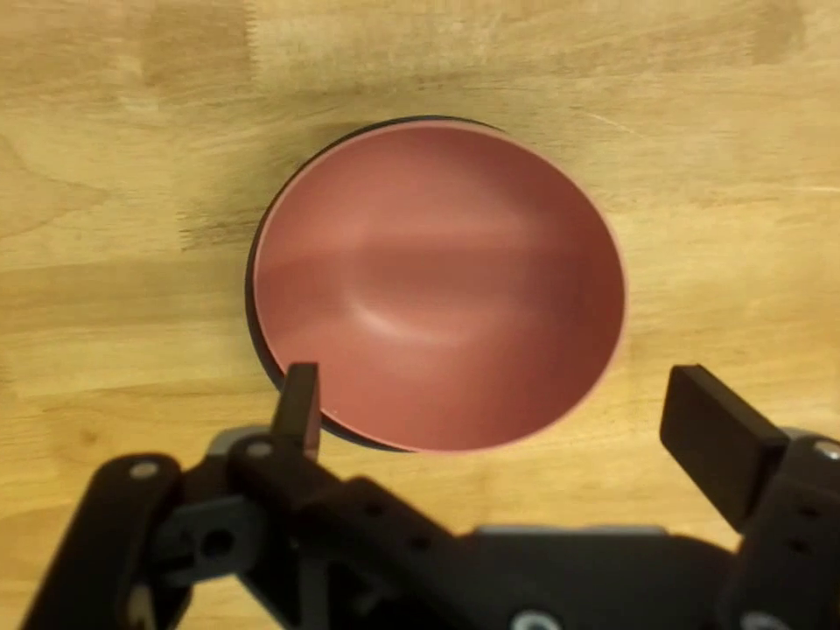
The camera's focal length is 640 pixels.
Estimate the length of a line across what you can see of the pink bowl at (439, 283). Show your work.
True size ≈ 16.2 cm
Edges: (436, 118), (436, 451)
Size in pixels = 451 - 118 = 333 px
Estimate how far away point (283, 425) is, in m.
0.126
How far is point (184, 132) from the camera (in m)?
0.341
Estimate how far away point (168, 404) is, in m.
0.392
